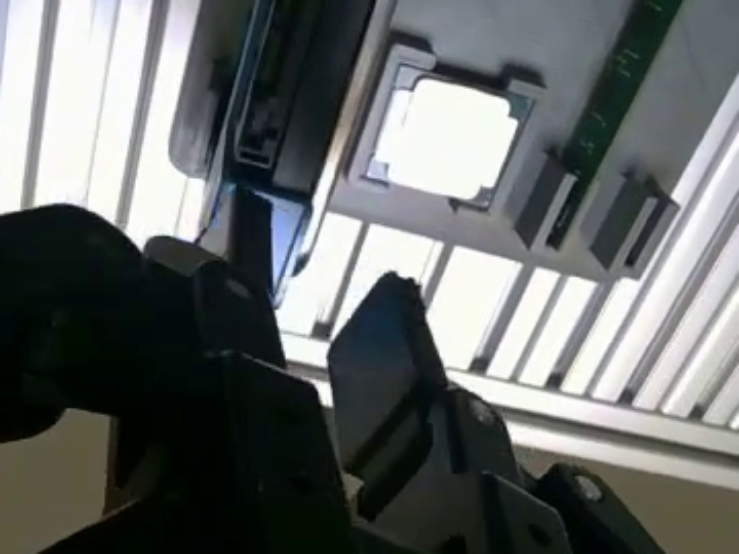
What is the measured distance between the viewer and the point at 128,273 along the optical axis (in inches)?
4.21

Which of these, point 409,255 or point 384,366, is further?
point 409,255

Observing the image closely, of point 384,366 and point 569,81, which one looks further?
point 569,81

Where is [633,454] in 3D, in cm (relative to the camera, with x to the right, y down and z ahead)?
(13.6, 9.3, 43.6)

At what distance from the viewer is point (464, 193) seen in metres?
0.333

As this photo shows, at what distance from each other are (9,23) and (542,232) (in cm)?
22.3

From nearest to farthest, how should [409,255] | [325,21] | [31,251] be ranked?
[31,251]
[325,21]
[409,255]

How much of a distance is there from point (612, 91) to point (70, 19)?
207 mm

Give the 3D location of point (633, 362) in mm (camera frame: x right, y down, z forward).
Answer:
(127, 42, 409)

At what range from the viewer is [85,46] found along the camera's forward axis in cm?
30.8

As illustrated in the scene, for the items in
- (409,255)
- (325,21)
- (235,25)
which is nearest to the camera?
(325,21)

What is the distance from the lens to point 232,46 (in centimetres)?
30.0

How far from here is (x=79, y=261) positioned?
0.103 m

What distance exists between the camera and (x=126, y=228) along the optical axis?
1.142 feet

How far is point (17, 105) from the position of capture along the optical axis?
0.317 metres

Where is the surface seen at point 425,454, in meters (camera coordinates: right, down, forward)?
(0.008, 0.026, 0.120)

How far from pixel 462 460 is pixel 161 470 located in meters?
0.041

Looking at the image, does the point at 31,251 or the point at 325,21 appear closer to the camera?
the point at 31,251

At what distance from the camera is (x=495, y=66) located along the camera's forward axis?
12.49 inches

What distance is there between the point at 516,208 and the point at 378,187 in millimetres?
60

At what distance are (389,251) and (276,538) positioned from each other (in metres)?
0.297

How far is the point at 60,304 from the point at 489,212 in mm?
263

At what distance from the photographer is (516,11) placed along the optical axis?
0.308m
